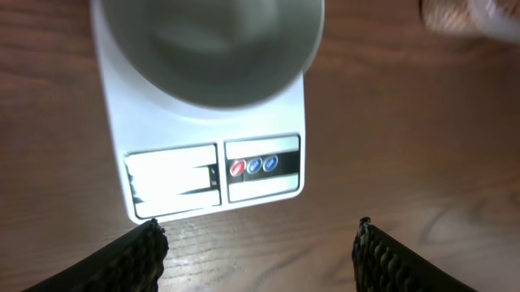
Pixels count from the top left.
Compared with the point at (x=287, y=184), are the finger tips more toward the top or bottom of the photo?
Bottom.

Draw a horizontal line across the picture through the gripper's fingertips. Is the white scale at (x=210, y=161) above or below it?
Above.

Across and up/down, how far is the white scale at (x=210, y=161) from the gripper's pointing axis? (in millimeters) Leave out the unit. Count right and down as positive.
(-41, 31)

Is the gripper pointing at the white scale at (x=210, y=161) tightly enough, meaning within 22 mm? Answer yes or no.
No.

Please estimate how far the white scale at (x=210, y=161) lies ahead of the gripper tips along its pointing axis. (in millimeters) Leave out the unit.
114

